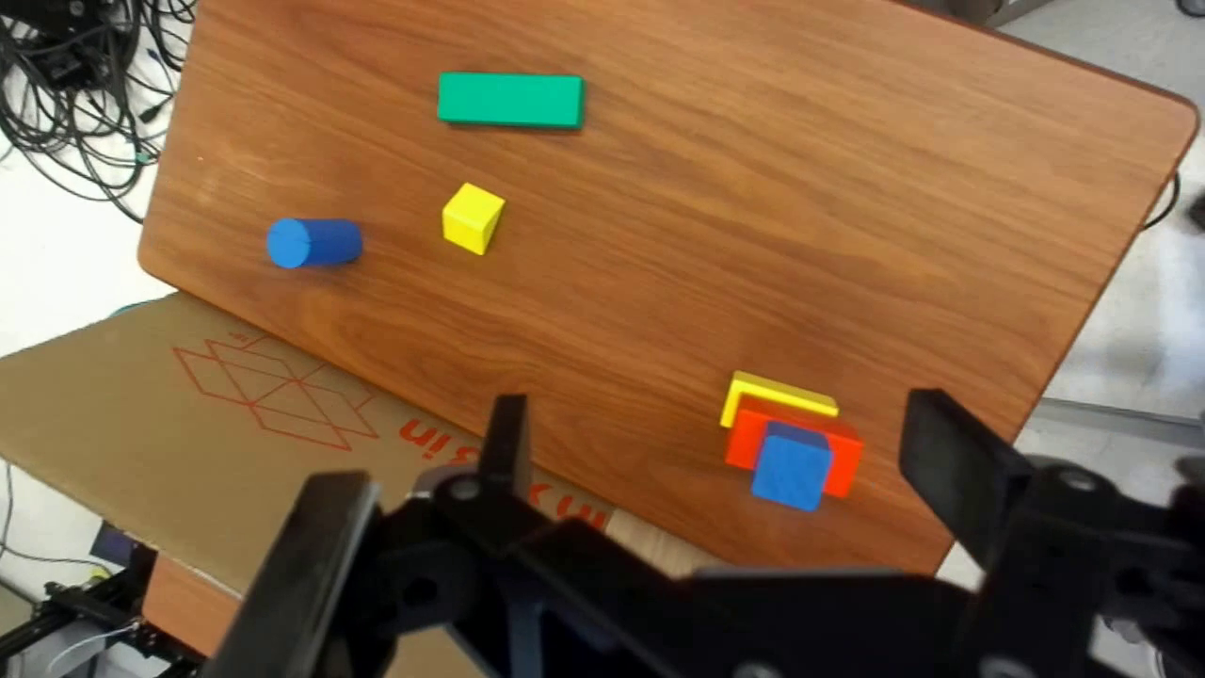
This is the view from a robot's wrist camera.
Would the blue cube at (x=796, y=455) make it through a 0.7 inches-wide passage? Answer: No.
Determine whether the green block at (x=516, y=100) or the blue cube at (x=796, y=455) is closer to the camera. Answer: blue cube
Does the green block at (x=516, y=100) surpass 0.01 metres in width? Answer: Yes.
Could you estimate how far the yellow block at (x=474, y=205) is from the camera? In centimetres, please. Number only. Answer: 43.7
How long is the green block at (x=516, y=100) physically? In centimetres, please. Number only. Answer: 9.2
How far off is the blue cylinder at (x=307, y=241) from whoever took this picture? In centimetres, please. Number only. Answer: 41.4
